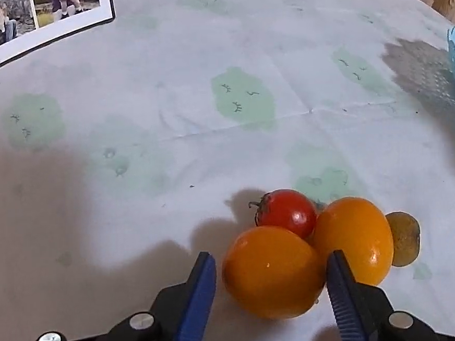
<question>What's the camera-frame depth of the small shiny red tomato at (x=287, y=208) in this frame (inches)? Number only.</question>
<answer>5.7</answer>
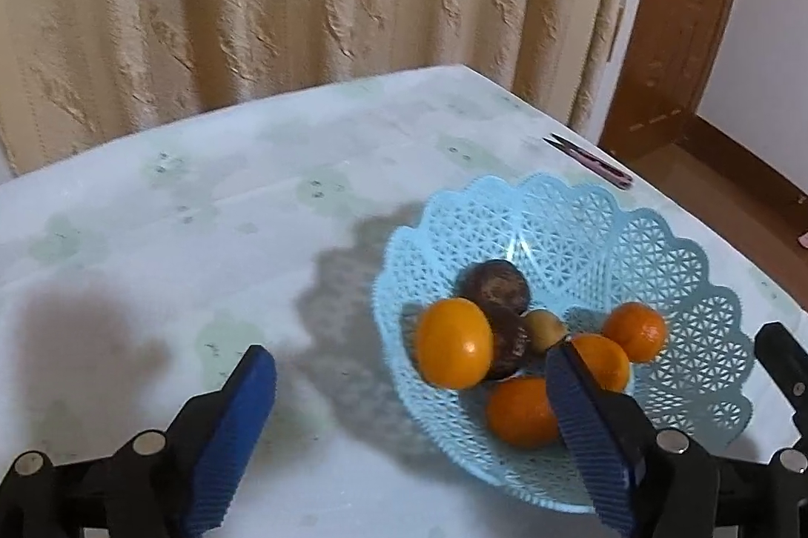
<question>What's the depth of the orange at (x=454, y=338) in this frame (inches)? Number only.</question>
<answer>8.0</answer>
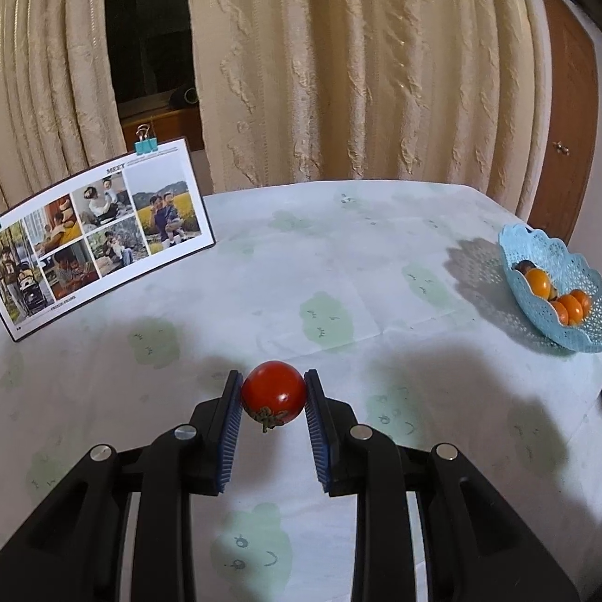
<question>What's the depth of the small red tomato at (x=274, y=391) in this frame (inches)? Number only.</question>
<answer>4.3</answer>
